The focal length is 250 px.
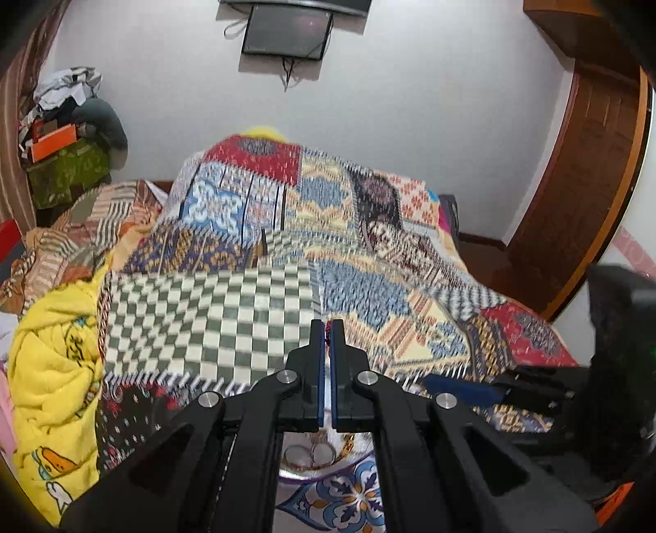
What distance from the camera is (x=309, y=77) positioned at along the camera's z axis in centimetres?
102.9

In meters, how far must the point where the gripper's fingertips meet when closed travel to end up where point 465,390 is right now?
0.101

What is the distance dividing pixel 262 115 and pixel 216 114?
0.258 m

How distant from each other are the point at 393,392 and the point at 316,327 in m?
0.052

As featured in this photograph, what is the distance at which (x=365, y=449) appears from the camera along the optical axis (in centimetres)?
15.0

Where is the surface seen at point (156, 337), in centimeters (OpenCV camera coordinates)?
(-17.0, 7.2, 19.8)

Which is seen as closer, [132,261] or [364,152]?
[132,261]

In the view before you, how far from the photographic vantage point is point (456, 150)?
53.87 inches

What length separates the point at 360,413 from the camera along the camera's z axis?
67mm

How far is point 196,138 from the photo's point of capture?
1.136m

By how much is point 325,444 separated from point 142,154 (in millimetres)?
1666

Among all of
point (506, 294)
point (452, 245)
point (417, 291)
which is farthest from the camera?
point (506, 294)

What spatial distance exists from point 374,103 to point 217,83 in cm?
85.7

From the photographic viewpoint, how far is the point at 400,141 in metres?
1.318

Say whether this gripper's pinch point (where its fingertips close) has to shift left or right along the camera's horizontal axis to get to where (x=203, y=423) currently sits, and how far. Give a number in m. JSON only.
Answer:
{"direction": "left", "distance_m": 0.035}

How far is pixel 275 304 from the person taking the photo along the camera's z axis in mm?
241

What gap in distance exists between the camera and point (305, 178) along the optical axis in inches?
24.42

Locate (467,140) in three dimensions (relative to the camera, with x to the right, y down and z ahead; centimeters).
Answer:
(90.9, -81.0, 132.3)

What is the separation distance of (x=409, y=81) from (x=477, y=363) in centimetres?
142.5

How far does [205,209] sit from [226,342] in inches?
12.11

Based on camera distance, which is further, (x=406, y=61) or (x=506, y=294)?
(x=506, y=294)

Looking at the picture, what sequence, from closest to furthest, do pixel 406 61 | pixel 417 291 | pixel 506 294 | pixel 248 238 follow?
pixel 417 291 < pixel 248 238 < pixel 406 61 < pixel 506 294

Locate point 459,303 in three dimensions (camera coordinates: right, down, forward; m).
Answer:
(0.203, 0.061, 0.350)

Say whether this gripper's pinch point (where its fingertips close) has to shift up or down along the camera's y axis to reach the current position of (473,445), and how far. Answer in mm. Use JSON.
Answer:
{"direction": "down", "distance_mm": 17}

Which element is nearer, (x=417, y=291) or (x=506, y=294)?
(x=417, y=291)

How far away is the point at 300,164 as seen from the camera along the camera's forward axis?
64.4 centimetres

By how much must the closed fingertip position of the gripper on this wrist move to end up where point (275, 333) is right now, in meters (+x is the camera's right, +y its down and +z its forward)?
(-0.050, 0.030, 0.097)
